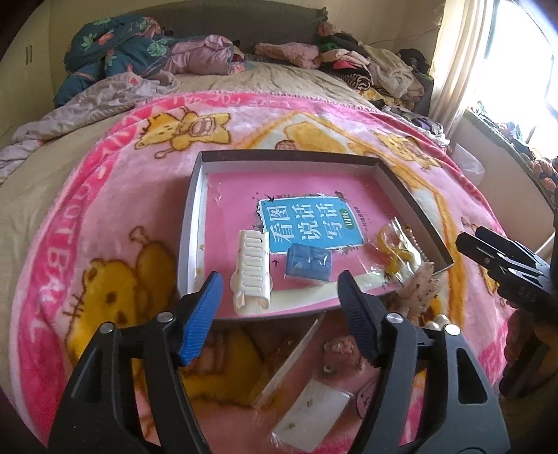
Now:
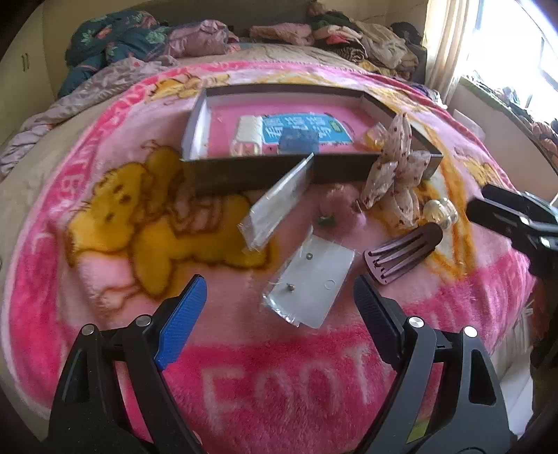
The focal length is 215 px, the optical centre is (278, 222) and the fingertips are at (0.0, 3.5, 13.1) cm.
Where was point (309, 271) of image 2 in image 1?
[309, 415]
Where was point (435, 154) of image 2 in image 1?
[446, 266]
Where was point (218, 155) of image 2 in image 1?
[217, 268]
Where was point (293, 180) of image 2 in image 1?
[303, 345]
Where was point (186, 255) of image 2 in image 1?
[197, 394]
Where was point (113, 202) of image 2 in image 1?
[108, 316]
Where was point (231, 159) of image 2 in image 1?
[239, 320]
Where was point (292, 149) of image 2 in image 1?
[301, 276]
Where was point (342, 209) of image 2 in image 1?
[345, 365]
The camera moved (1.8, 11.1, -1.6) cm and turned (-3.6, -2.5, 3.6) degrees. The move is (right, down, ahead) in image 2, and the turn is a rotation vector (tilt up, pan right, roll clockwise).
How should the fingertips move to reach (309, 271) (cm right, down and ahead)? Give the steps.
Match in image 1: (309, 415)
Lens distortion: too large to triangulate
Estimated depth ~ 14.4 cm
Right of the camera ~ 2.2 cm
Down from the camera ~ 3.4 cm
From the fingertips = (right, down, depth) - fingertips = (2.2, 3.4, 14.4) - (0.0, 3.5, 13.1) = (2.2, -0.1, 1.3) cm
Between the fingers? maybe
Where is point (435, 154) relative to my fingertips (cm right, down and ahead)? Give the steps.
Match in image 1: (446, 266)
Lens distortion: too large to triangulate
Estimated depth ~ 20.2 cm
Right of the camera ~ 19.3 cm
Down from the camera ~ -8.3 cm
From the fingertips = (right, down, depth) - fingertips = (19.3, -8.3, 20.2) - (0.0, 3.5, 13.1) = (19.3, -11.8, 7.1) cm
Between the fingers? no
